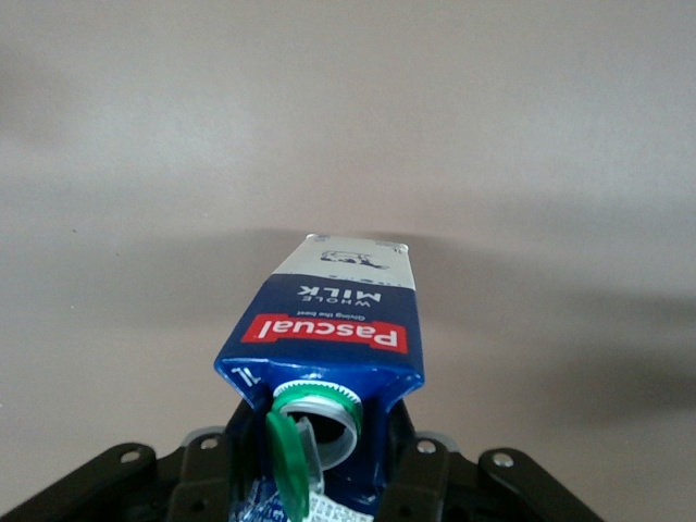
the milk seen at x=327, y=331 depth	146 millimeters.
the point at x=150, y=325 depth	446 millimeters.
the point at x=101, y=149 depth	408 millimeters.
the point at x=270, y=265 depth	427 millimeters.
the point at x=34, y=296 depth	444 millimeters.
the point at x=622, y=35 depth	370 millimeters.
